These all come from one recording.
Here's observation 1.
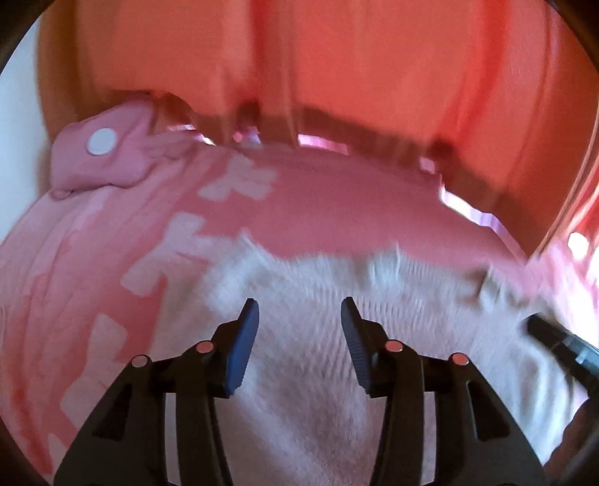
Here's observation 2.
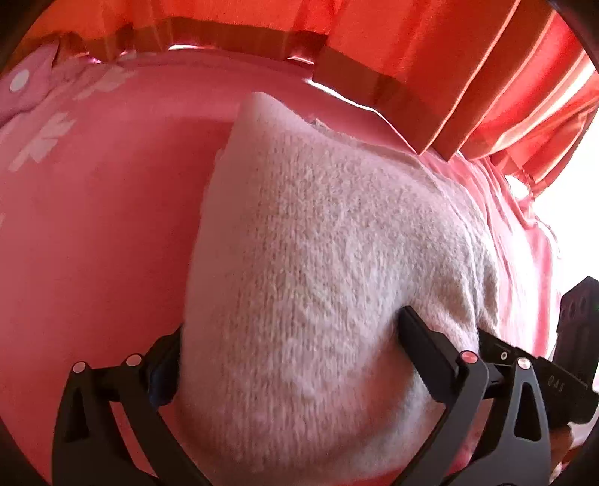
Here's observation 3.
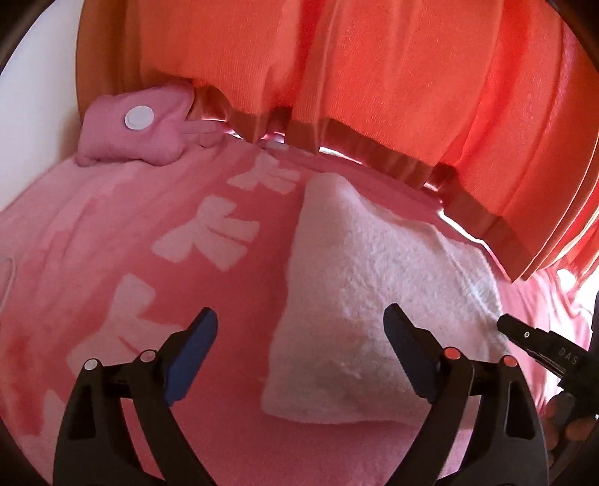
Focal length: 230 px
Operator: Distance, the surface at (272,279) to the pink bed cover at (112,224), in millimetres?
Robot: 192 mm
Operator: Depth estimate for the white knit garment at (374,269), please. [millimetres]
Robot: 155 mm
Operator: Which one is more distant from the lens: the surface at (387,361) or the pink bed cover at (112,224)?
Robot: the pink bed cover at (112,224)
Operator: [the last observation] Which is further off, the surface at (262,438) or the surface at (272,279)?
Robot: the surface at (272,279)
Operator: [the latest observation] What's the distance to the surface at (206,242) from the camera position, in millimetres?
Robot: 218 mm
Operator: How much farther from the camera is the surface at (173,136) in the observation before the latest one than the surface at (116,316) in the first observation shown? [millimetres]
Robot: 24 mm
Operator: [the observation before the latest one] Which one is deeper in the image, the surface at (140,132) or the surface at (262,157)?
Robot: the surface at (140,132)
